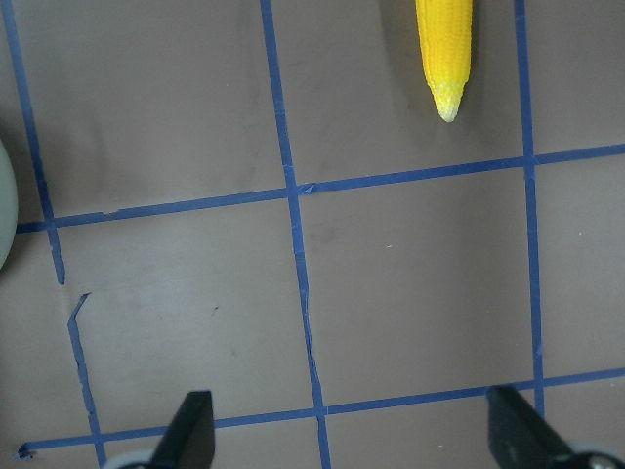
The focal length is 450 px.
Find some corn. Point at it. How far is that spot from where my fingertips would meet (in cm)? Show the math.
Where the fingertips would meet: pixel (348, 399), depth ≈ 16.0 cm
Corn: pixel (446, 49), depth ≈ 38.9 cm
Ahead = object depth - fingertip depth = 38.9 - 16.0 = 22.9 cm
Right of the fingertips ≈ 10.2 cm
Down from the fingertips ≈ -21.8 cm
Total distance = √(ahead² + right² + down²) = √(22.9² + 10.2² + (-21.8)²) = 33.2 cm
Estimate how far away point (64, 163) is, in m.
0.442
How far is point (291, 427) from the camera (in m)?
0.495
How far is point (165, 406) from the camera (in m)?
0.489
